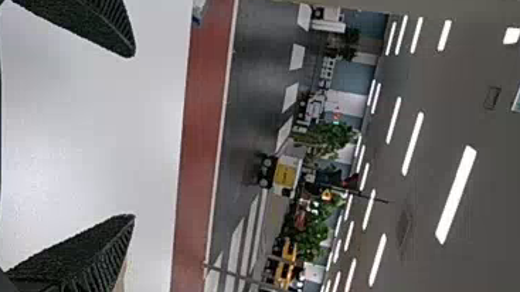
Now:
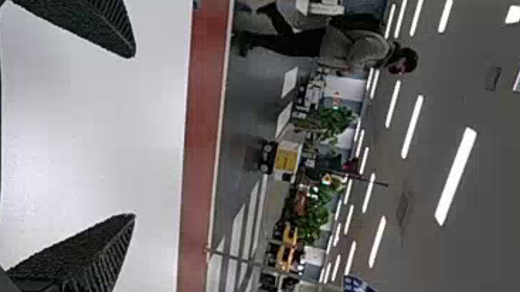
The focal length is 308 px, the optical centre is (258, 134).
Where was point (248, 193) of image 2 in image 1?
[247, 208]
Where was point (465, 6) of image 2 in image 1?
[464, 26]
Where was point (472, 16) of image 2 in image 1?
[471, 36]
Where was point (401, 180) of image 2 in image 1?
[402, 198]
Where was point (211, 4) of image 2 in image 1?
[213, 22]
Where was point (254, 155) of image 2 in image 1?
[253, 168]
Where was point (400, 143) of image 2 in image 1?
[400, 160]
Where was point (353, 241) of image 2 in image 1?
[353, 259]
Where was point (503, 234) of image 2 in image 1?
[505, 256]
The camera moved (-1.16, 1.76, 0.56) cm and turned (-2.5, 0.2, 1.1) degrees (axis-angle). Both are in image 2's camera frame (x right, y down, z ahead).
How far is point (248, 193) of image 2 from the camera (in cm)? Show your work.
Same point in image 1: (247, 208)
Lens distortion: small
With the camera's turn undone = (247, 208) rotated by (2.5, -0.2, -1.1) degrees = (247, 194)
Parallax in x = 247 − 248 = -1 px, too small to triangulate
Estimated depth ≈ 522.5 cm
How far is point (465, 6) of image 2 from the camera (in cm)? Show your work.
Same point in image 1: (464, 26)
Lens distortion: small
With the camera's turn undone = (464, 26) rotated by (2.5, -0.2, -1.1) degrees = (464, 7)
Parallax in x = 464 − 465 = -1 px, too small to triangulate
Estimated depth ≈ 452.6 cm
